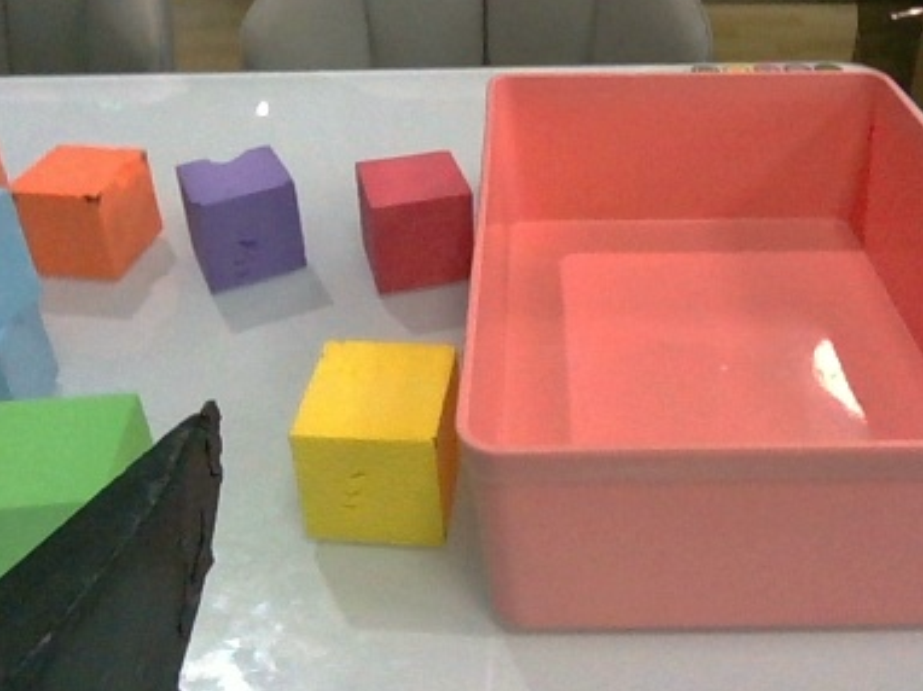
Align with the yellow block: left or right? Left.
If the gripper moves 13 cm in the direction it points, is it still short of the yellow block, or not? Yes.
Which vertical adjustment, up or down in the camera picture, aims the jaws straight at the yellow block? Down.
